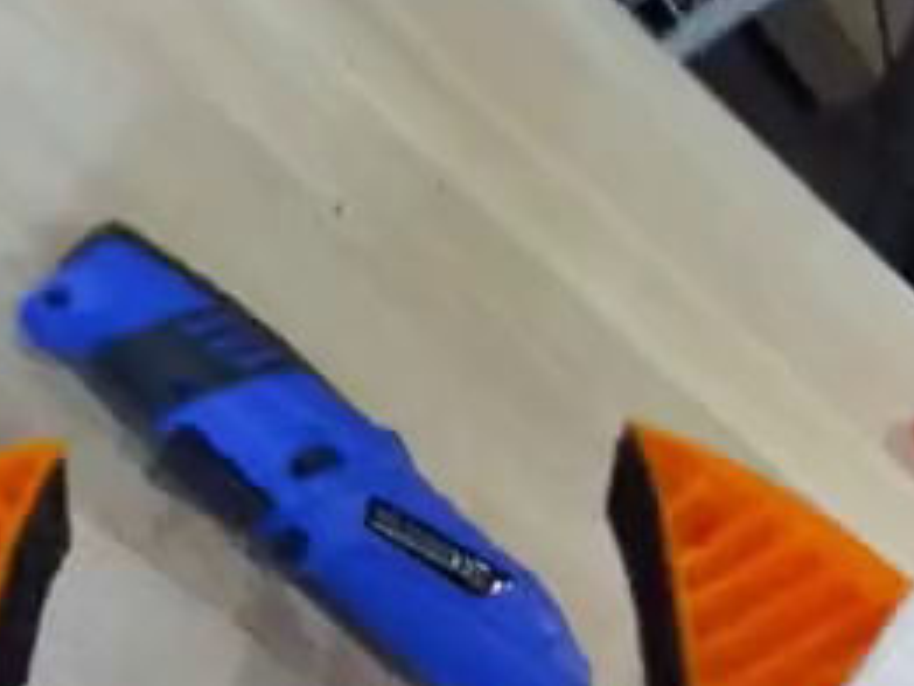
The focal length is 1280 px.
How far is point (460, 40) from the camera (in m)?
0.478
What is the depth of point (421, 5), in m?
0.474
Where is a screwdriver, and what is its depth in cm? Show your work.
Position in the image: (306, 481)
Endpoints: (277, 570), (394, 431)
Span in the image = sqrt((394 - 277)^2 + (570 - 431)^2) = 182 px
Actual span ≈ 5.3 cm
Depth = focal length * actual span / span in the image = 1280 * 5.3 / 182 = 37.3 cm
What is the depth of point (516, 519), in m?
0.436
